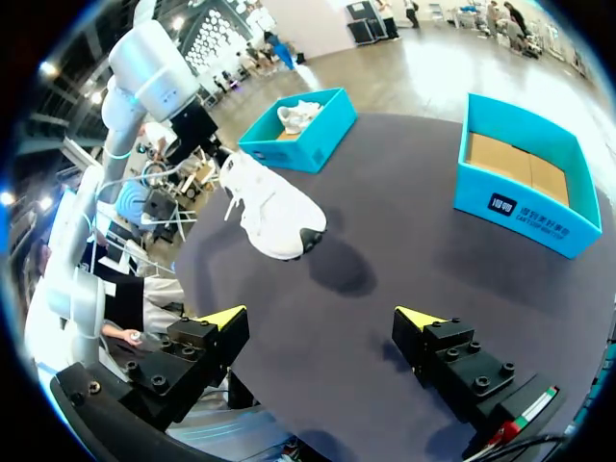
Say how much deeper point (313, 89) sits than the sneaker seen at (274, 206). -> About 257.2 centimetres
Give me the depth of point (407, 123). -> About 54.7 centimetres
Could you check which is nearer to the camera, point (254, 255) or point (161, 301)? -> Point (254, 255)
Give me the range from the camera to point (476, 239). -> About 33.3 centimetres
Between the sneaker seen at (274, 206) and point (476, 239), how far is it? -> About 39.5 centimetres
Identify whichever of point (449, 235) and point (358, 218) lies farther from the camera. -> Point (358, 218)
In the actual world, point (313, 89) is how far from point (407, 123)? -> About 316.5 centimetres
